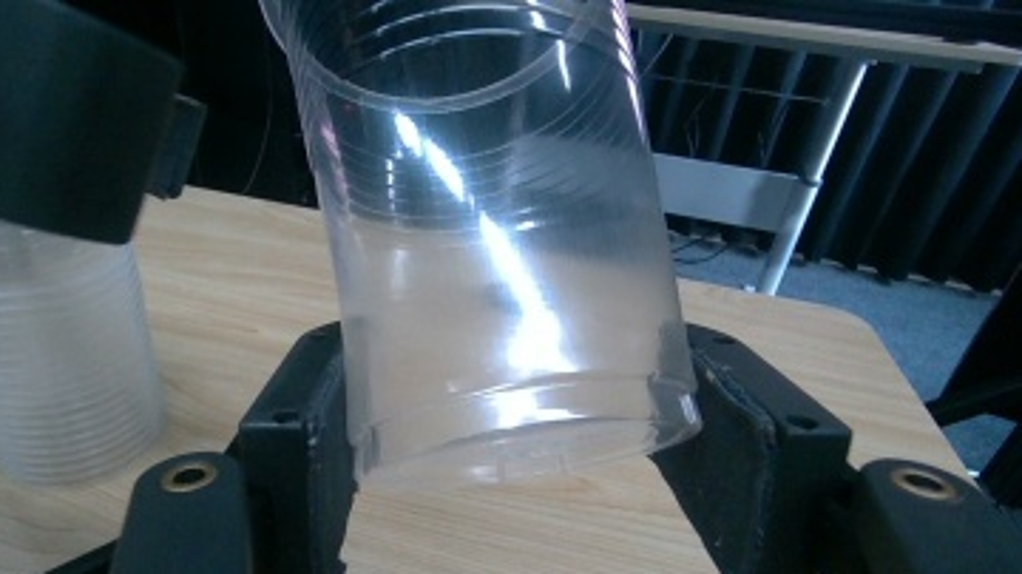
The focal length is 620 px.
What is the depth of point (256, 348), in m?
0.352
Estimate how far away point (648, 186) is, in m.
0.082
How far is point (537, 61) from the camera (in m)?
0.073
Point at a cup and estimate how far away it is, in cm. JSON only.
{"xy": [520, 376], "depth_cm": 7.0}
